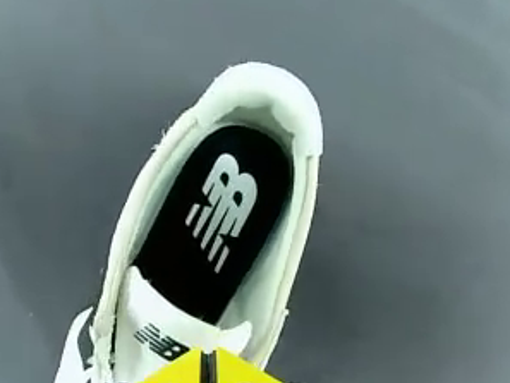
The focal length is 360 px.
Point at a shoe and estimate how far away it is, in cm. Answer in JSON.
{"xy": [210, 236], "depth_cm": 19.6}
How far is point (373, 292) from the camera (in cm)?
23.1
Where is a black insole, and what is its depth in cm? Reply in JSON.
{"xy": [225, 201], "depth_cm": 19.6}
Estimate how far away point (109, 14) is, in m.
0.249
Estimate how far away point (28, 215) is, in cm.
23.7
